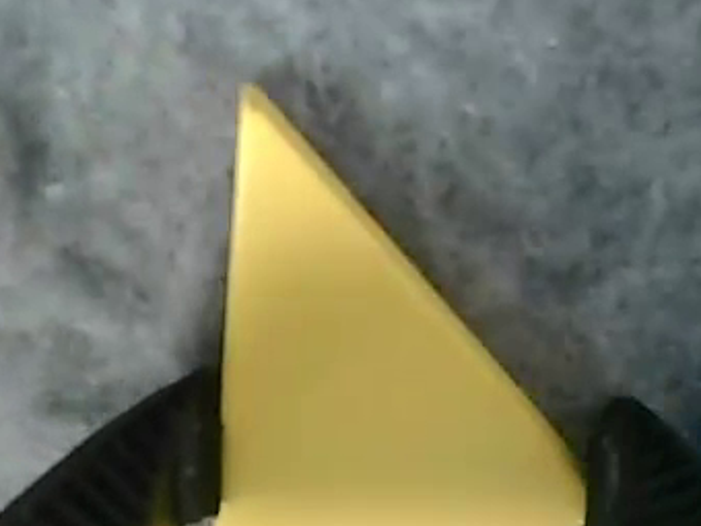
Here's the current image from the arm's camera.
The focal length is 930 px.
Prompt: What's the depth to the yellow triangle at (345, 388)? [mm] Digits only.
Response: 110

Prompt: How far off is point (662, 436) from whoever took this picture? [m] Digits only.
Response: 0.109

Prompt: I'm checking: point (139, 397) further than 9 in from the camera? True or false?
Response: false

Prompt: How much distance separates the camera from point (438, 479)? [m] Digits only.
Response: 0.116

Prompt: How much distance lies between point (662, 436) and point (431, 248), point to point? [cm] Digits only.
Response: 3.3

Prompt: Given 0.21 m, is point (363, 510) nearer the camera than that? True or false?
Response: true

